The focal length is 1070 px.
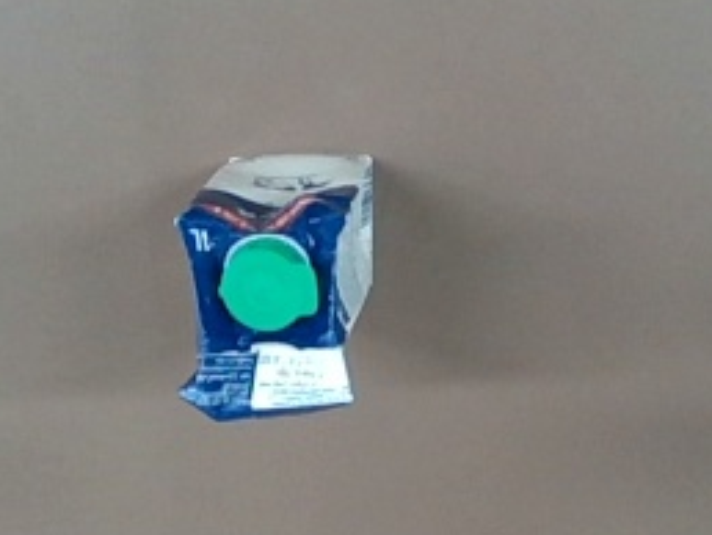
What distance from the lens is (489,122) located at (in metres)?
0.552

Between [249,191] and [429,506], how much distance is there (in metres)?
0.234

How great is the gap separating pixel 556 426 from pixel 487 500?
0.058 m

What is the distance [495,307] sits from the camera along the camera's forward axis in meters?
0.572

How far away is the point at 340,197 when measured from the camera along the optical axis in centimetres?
43.6

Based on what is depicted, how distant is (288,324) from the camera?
37.6 centimetres

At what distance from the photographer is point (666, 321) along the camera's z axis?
0.570 m

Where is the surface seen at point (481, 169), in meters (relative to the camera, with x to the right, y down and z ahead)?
(0.066, -0.051, 0.557)

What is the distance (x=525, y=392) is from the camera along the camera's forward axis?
58.1cm

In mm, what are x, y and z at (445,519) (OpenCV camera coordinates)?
(51, 142, 598)

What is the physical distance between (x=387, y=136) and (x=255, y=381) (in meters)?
0.210

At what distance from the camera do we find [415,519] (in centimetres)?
59.9

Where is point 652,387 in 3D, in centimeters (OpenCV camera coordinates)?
(16.3, 6.6, 57.8)

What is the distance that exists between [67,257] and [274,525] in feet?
0.614

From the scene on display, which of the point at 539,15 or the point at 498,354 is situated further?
the point at 498,354

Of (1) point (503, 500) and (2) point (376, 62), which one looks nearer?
(2) point (376, 62)

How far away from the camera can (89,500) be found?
1.982 ft

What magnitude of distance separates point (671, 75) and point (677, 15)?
3.0 centimetres

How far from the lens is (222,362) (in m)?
0.386

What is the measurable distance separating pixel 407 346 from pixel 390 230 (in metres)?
0.064
